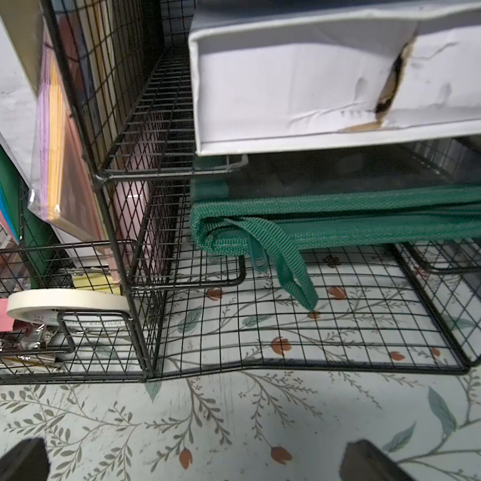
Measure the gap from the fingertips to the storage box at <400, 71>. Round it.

My estimate: 15 cm.

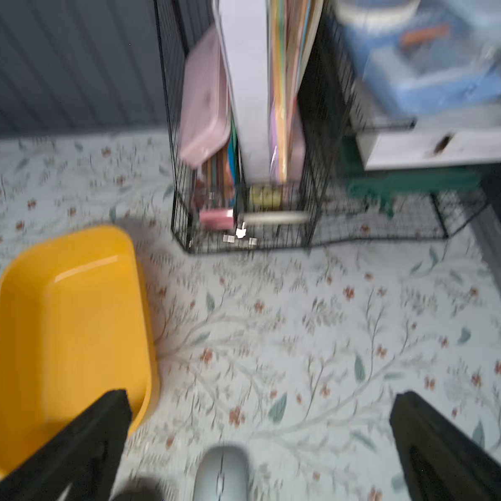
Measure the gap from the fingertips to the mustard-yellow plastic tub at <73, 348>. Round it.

My estimate: 38 cm.

